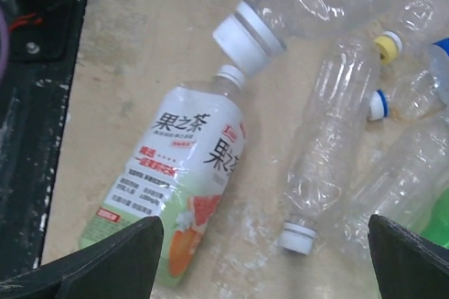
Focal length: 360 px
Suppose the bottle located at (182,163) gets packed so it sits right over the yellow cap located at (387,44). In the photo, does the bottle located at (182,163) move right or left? Right
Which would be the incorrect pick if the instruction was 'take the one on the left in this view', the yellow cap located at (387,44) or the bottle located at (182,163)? The yellow cap
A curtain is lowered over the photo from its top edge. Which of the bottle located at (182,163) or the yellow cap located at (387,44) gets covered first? The yellow cap
